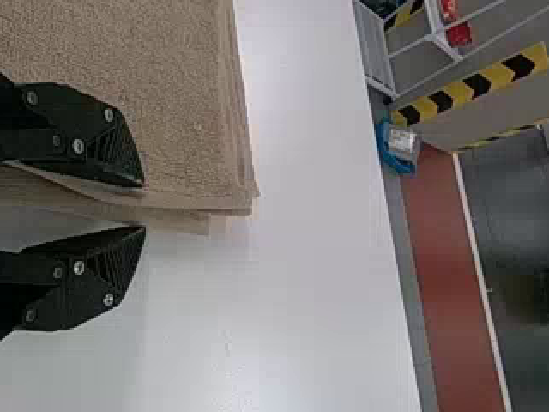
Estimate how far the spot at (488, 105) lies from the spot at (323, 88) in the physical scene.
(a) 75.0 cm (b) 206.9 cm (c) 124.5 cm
(b)

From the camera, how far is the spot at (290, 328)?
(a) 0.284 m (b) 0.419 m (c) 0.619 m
(a)

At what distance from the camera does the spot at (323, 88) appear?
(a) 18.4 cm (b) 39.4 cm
(b)

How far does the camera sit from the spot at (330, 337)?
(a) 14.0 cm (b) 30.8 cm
(b)

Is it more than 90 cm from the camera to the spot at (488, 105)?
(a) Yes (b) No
(a)

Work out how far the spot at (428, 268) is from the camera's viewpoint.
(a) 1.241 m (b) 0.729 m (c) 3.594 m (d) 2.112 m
(d)

